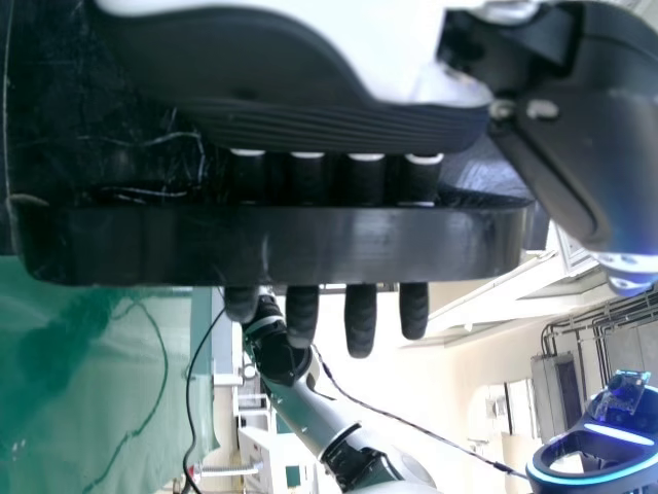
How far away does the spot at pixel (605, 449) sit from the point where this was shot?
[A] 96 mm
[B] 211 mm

B

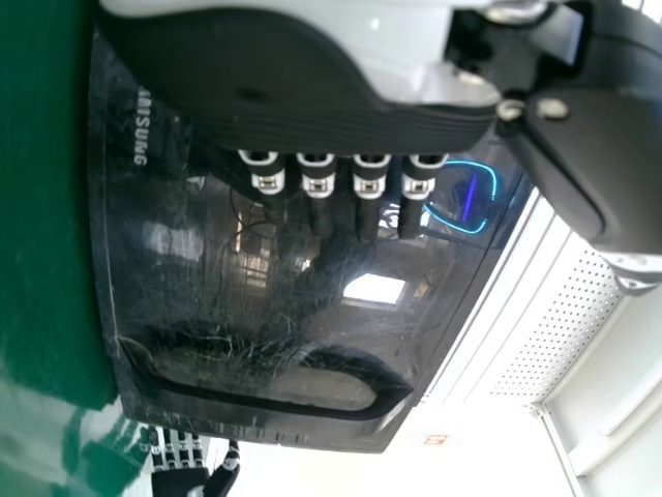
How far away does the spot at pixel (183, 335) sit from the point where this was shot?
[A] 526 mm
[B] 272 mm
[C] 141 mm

B

